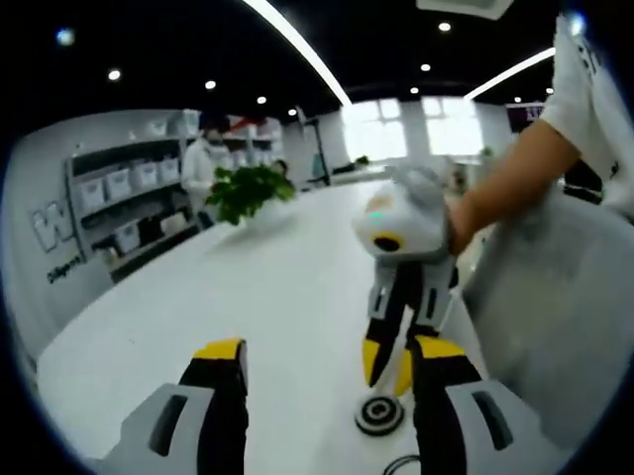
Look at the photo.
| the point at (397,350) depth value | 8.6 in |
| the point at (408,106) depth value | 152.1 in |
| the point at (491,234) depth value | 9.4 in |
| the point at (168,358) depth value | 9.3 in |
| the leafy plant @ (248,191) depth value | 28.0 in |
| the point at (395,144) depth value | 167.9 in |
